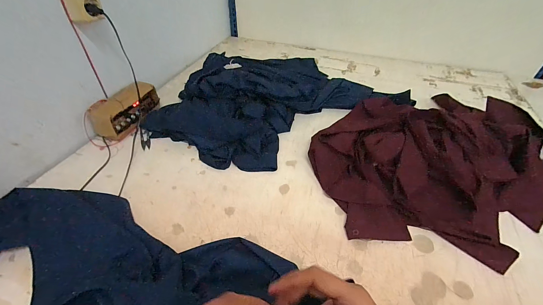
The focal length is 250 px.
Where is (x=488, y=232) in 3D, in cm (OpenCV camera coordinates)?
(41.5, 15.2, 47.4)

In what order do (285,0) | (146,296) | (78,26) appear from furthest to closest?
(285,0) > (78,26) > (146,296)

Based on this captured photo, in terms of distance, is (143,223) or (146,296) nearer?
(146,296)

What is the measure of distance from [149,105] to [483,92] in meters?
1.112

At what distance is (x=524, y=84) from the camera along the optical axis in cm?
92.8

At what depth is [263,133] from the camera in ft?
2.145

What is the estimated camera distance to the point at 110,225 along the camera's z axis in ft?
1.512

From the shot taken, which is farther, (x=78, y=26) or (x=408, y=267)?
(x=78, y=26)

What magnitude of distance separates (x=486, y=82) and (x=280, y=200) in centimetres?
93.6

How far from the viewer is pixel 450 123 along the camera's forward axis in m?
0.592

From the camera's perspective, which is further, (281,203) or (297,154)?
(297,154)

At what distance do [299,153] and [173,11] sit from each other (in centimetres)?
69.3

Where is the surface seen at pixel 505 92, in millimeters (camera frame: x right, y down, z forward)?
(822, -212, 874)

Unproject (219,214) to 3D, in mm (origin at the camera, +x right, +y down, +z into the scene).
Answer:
(-108, 128, 515)

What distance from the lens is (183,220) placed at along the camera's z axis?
0.503 metres

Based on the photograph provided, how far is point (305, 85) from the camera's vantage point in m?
0.803

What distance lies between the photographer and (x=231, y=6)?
1.148 metres

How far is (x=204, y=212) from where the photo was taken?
0.518 meters

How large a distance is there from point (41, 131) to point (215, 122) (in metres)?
0.384

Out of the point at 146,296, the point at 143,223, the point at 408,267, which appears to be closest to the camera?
the point at 146,296

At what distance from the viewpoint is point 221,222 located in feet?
1.644

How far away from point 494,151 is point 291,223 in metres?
0.487

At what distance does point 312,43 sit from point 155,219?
0.987 metres
